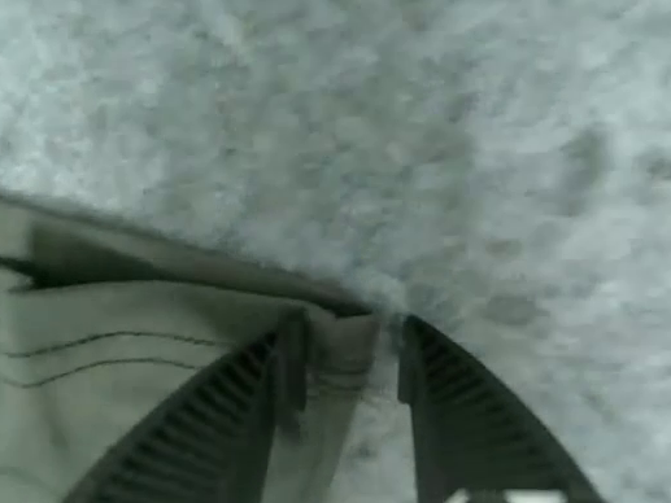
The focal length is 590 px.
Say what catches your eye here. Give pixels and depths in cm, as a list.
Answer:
- table (470, 83): 12.3 cm
- olive shirt (121, 370): 14.3 cm

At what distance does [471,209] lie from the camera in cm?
13.5

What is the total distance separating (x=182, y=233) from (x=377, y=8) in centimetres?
6.9

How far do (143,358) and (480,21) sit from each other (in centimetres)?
10.6

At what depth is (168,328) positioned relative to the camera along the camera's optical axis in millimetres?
140

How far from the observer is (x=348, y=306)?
149mm

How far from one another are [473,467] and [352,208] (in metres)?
0.067

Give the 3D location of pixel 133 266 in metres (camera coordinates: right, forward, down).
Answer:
(-0.048, 0.140, 0.004)

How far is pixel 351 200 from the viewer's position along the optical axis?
0.449 feet

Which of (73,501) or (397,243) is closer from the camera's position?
(73,501)

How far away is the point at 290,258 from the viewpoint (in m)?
0.145

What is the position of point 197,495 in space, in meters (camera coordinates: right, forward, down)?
(-0.020, 0.085, 0.035)

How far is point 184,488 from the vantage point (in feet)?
0.283

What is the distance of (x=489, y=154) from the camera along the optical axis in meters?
0.129

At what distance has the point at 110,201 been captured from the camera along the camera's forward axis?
0.144m

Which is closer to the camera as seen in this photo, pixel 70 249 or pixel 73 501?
pixel 73 501
